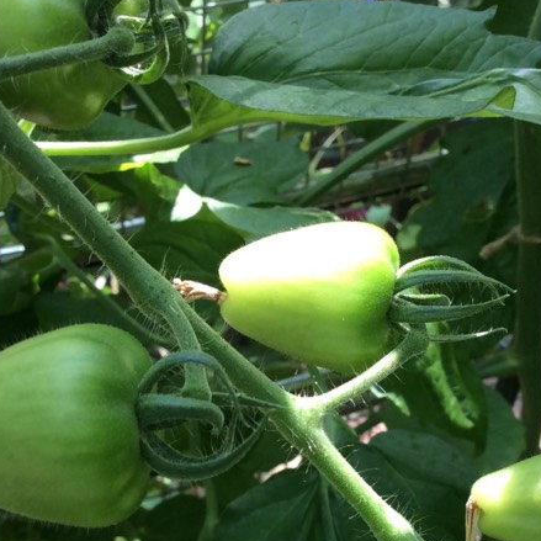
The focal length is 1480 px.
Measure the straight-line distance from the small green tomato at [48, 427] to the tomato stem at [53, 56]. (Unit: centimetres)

Roughly 6.5 centimetres.

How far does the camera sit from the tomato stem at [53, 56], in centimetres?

The tomato stem at [53, 56] sits about 25.8 centimetres away.

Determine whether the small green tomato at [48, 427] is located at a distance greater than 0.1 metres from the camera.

Yes

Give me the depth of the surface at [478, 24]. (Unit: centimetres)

Maybe 34.0 centimetres.

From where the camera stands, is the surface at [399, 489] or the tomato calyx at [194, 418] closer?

That would be the tomato calyx at [194, 418].

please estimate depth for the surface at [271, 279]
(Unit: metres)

0.268 metres or so.

